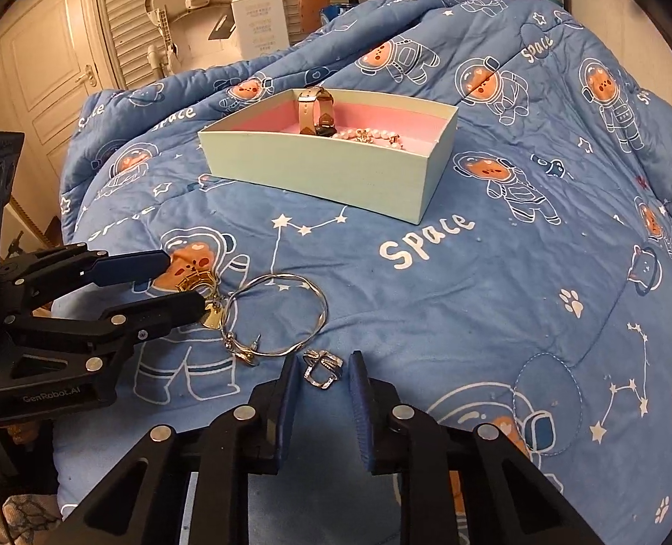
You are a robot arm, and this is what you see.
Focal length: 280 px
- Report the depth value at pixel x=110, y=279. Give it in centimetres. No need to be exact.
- Around 13 centimetres.
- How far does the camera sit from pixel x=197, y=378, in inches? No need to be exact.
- Around 4 inches.
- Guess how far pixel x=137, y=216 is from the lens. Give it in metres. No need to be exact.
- Around 0.20 metres.
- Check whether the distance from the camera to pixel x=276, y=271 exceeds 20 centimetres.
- No.
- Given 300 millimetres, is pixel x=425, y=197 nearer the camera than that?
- Yes.
